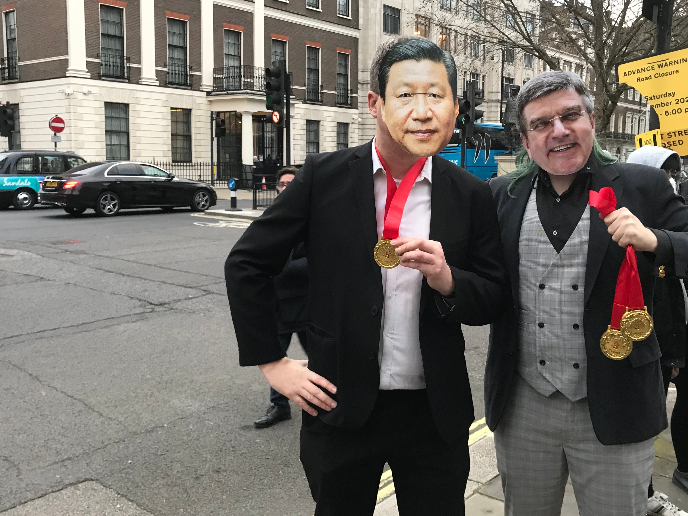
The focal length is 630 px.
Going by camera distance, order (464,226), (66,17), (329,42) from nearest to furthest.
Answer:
(464,226) → (66,17) → (329,42)

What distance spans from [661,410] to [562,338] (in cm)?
41

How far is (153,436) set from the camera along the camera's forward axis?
4.14 meters

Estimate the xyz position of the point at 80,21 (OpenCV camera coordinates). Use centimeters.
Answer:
(-1070, -963, 2580)

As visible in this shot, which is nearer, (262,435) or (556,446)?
(556,446)

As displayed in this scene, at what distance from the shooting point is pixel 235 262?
179 centimetres

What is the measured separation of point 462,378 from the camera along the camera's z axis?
1895 mm

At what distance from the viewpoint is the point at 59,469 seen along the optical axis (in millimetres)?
3677

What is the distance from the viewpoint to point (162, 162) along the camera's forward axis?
2924cm

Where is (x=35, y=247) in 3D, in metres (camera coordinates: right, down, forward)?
(-5.57, -0.20, 11.60)

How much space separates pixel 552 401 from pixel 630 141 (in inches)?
2550

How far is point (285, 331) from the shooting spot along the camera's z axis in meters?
3.48

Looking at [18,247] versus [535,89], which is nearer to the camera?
[535,89]

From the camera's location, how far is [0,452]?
3892 mm

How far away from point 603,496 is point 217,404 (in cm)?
327

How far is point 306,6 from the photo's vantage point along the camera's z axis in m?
34.6

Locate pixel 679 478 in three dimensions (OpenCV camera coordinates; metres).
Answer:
(1.79, 1.18, 3.31)

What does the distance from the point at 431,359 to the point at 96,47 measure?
28.4 meters

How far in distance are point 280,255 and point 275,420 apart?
2.79m

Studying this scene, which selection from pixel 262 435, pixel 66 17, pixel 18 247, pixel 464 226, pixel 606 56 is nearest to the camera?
pixel 464 226

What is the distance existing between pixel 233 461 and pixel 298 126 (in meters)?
32.1

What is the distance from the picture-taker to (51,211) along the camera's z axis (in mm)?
18633

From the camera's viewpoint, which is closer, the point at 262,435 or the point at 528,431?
the point at 528,431
